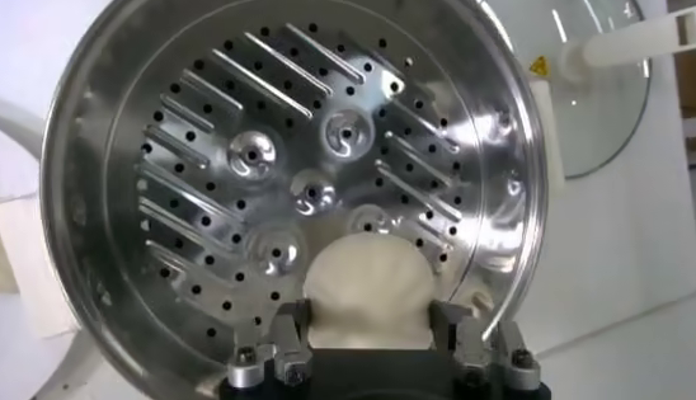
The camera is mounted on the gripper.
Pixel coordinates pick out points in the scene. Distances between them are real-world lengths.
Estimate the distance that separates the spot at <393, 102> and the spot at <438, 57>.
Answer:
4.9 centimeters
Tell me how far into the scene the spot at <329, 194> sits, measured from the camera.
Answer:
31.7 centimeters
Which is nearer to the camera, would you say: the spot at <485, 197> or the spot at <109, 175>?
Answer:
the spot at <109, 175>
Tell me how far into the scene the spot at <438, 57> sits, measured from the camera.
Answer:
32.2 centimeters
Guess how far the spot at <506, 349> is from the lens.
Answer:
15.7 centimeters
Can you tell how far the spot at <321, 41> is from the camera?
Answer:
30.8 centimeters
